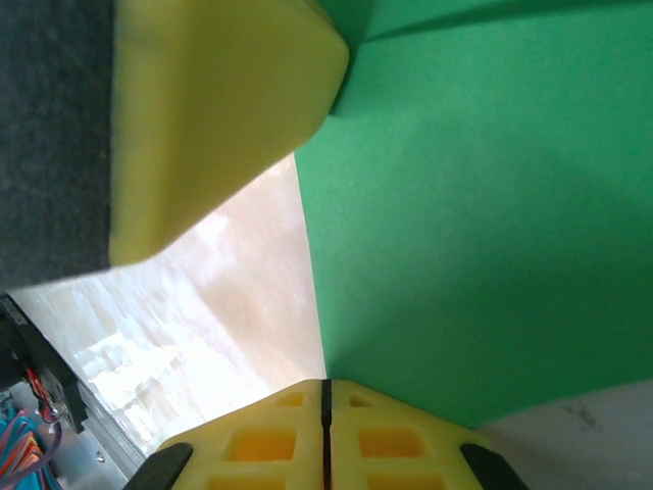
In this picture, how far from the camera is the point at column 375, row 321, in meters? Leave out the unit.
0.077
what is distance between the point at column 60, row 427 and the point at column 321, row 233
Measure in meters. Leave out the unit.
0.442
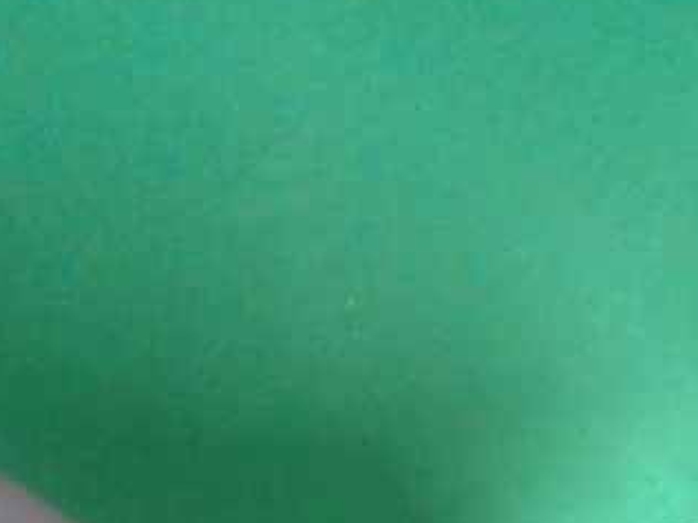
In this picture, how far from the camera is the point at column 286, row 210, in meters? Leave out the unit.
0.062
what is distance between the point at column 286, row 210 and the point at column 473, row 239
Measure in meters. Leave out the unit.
0.014
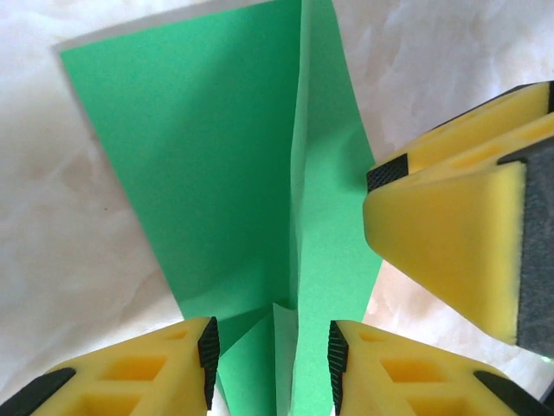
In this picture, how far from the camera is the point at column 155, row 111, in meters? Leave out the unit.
0.101
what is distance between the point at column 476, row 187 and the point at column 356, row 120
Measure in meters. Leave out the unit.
0.082
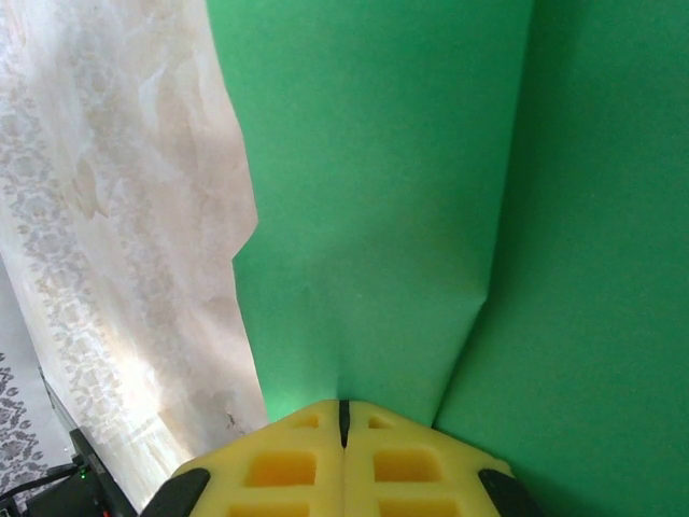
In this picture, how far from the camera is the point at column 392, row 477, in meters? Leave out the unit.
0.072
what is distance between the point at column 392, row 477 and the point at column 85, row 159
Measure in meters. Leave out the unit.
0.182
